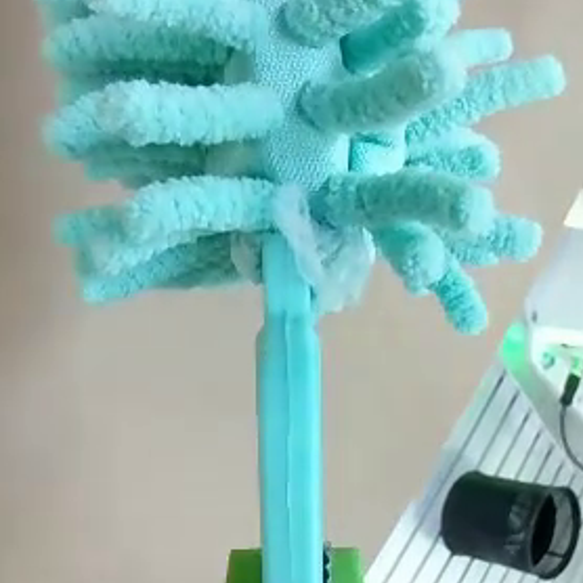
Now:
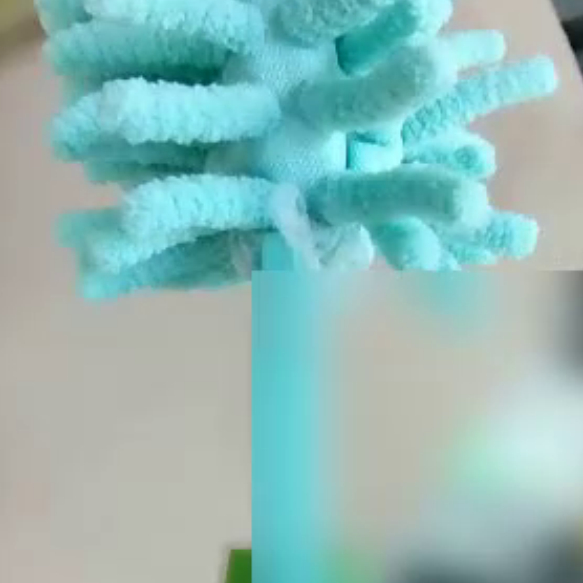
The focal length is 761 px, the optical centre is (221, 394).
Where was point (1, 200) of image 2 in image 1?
out of view
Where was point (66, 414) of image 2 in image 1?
out of view
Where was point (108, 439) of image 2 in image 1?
[31, 461]
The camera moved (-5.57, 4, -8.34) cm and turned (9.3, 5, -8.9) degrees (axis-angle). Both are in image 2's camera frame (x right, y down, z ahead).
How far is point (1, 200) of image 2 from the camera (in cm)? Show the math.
Same point in image 1: out of view, so can't triangulate
Depth ≈ 33.9 cm
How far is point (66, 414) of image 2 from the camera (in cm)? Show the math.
Same point in image 1: out of view, so can't triangulate
Depth ≈ 36.3 cm
